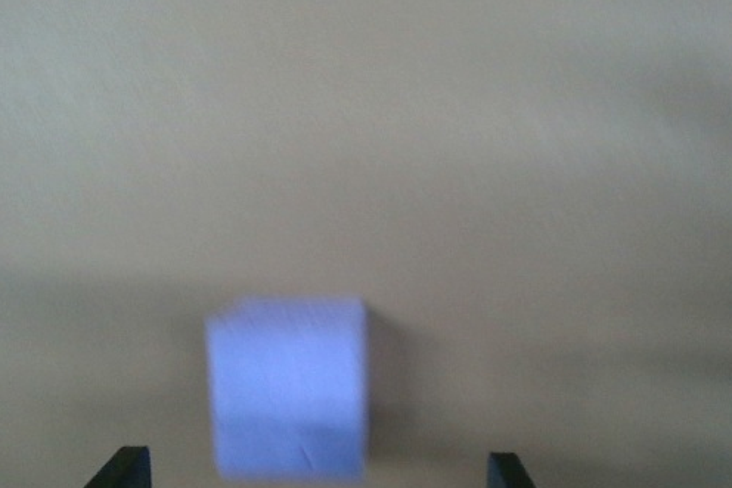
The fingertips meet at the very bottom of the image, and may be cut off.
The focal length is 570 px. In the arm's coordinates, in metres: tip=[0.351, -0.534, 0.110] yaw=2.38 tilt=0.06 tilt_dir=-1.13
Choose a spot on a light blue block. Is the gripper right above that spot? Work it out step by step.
Light blue block: pixel (287, 357)
Going straight down, the gripper lands at: (337, 415)
Offset right in the picture ≈ -0.019 m
Offset up in the picture ≈ 0.023 m
Picture right, in the arm's axes = (cos(yaw), sin(yaw)) = (cos(2.38), sin(2.38)) = (-0.724, 0.690)
Picture up, in the arm's axes = (-sin(yaw), cos(yaw)) = (-0.690, -0.724)
Move = offset right · picture right + offset up · picture up = -0.019 · (-0.724, 0.690) + 0.023 · (-0.690, -0.724) = (-0.002, -0.030) m
Target = tip + move = (0.351, -0.534) + (-0.002, -0.030) = (0.349, -0.564) m
Distance to move = √((-0.002)² + (-0.030)²) = 0.030 m
Lined up (within 0.02 m)? 0.030 ≥ 0.02, so no
